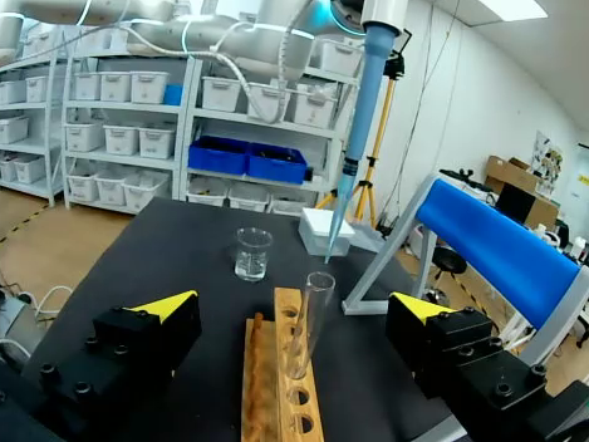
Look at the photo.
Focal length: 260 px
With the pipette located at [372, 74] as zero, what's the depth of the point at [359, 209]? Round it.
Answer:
About 2.1 m.
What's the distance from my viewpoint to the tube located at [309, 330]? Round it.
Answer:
About 0.2 m.
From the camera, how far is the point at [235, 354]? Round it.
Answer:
About 0.3 m.
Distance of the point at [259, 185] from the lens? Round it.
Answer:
About 2.3 m.
